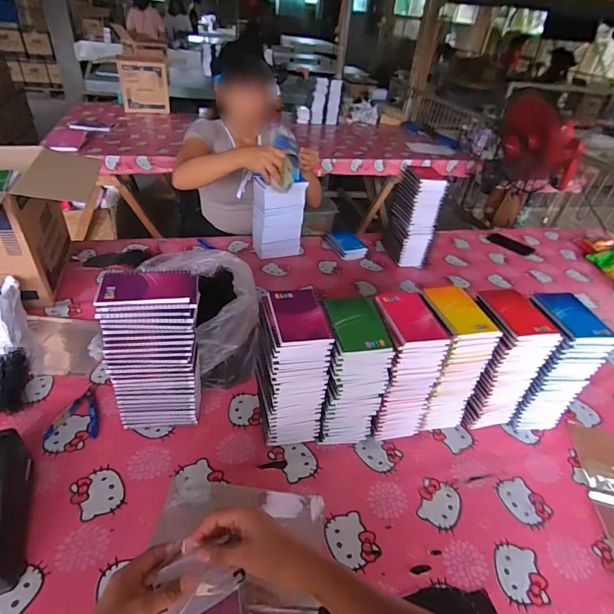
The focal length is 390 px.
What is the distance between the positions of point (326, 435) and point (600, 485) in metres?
0.533

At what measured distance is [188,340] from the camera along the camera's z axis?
62.3 centimetres

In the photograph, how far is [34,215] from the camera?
928 mm

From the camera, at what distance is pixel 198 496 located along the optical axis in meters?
0.647

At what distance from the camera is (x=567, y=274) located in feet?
4.638

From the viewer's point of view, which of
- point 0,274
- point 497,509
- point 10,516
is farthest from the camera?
point 0,274

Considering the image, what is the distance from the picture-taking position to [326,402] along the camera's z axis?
26.52 inches

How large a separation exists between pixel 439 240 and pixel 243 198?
0.762 m

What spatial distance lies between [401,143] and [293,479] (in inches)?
99.82

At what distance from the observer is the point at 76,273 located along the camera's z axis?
1102mm

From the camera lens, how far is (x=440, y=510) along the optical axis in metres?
0.667

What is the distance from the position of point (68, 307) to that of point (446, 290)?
891 mm

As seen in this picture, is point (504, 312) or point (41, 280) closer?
point (504, 312)

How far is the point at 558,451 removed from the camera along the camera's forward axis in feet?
2.596

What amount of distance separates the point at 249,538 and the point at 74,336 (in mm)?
914

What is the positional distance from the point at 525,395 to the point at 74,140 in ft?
7.763

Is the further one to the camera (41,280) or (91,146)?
(91,146)

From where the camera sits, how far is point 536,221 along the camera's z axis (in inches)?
89.51

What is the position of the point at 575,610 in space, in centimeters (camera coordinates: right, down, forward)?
(38.9, 44.0, 56.9)

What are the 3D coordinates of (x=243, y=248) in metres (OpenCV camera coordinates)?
(-0.214, -0.196, 1.325)

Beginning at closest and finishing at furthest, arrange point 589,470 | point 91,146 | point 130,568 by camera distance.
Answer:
point 130,568
point 589,470
point 91,146

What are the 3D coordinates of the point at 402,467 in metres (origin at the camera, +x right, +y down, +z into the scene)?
(0.177, 0.296, 0.726)

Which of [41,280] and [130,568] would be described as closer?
[130,568]
